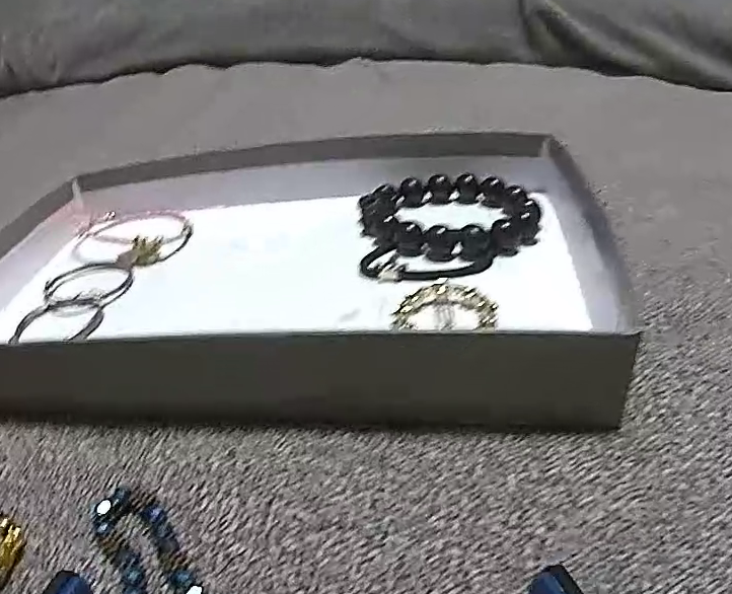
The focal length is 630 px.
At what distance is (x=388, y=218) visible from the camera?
295 millimetres

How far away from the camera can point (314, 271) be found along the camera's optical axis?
0.283m

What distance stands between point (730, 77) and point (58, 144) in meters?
0.706

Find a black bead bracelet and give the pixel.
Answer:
(450, 219)

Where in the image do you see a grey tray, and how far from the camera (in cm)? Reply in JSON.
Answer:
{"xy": [273, 386], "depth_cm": 19.0}

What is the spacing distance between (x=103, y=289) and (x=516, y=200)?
8.22 inches

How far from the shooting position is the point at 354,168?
346mm

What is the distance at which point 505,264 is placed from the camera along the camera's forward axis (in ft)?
0.894

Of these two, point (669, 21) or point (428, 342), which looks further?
point (669, 21)

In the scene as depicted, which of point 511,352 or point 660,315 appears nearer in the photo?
point 511,352

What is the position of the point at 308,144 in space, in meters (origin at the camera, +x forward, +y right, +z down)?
(0.344, -0.030, -0.086)

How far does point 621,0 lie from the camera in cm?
61.2

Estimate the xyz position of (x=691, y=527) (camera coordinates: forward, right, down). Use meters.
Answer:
(0.145, 0.090, 0.057)

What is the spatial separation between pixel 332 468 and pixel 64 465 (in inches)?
3.68

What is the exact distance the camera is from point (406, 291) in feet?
0.852

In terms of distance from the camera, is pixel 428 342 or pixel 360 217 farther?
pixel 360 217

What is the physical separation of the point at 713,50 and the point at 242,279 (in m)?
0.602

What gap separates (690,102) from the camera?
526mm

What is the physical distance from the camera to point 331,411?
7.57 inches
